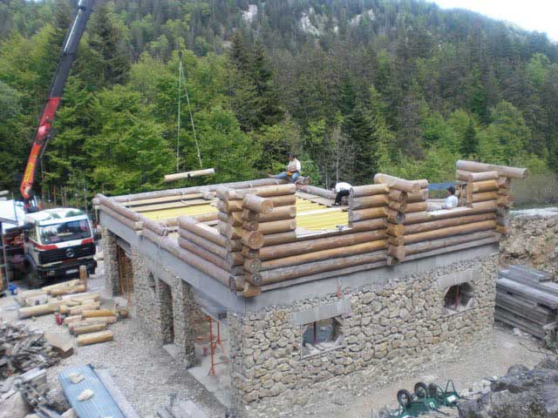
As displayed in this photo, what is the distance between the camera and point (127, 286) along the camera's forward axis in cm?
1812

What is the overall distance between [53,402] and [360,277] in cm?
709

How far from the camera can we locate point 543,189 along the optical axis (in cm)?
3694

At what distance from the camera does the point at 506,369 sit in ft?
43.9

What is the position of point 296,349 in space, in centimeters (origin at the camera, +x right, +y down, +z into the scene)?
(35, 289, 1089)

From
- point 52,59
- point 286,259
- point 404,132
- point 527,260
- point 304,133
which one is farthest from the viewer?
point 404,132

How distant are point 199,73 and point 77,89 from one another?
45.6ft

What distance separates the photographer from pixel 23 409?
11.3 meters

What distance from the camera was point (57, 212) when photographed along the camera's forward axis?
19.9 m

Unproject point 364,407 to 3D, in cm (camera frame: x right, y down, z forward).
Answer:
(187, 435, 1159)

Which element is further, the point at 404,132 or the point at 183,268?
the point at 404,132

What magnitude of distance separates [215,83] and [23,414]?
40.1 m

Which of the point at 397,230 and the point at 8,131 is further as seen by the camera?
the point at 8,131

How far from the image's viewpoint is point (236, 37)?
4562cm

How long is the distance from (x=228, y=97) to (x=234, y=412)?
3522 cm

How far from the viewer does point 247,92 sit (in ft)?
138

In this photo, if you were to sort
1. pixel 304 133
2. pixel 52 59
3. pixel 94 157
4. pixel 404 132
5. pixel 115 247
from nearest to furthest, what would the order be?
pixel 115 247, pixel 94 157, pixel 52 59, pixel 304 133, pixel 404 132

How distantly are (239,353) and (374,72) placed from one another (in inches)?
2914

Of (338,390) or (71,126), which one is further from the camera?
(71,126)

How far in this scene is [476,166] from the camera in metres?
13.8

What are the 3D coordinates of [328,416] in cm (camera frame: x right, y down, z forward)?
(105, 442, 1128)

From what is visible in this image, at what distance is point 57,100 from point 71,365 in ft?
47.0

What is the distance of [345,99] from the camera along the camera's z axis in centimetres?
5775
